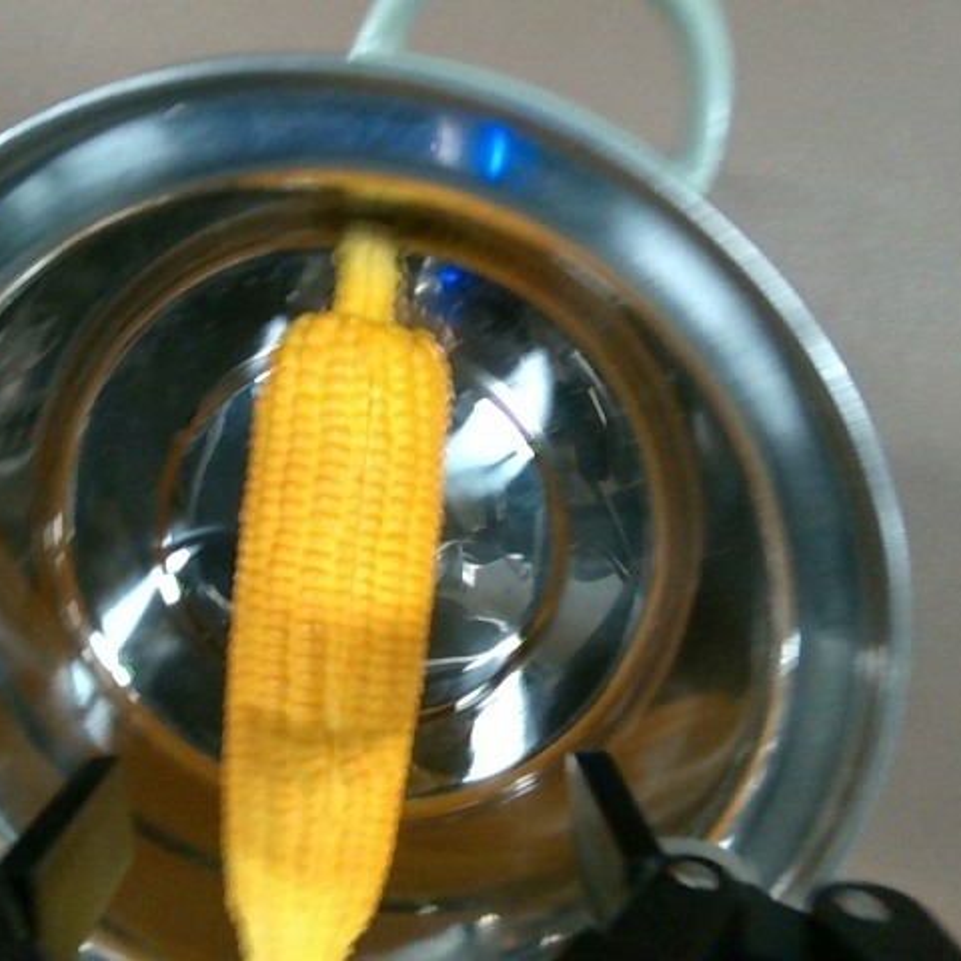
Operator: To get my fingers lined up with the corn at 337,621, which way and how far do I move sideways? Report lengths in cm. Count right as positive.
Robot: -0.5
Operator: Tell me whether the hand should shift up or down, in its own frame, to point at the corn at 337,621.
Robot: up
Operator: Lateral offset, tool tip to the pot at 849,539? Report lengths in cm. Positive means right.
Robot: 10.8
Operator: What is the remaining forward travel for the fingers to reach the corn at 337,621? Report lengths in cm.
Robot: 2.4
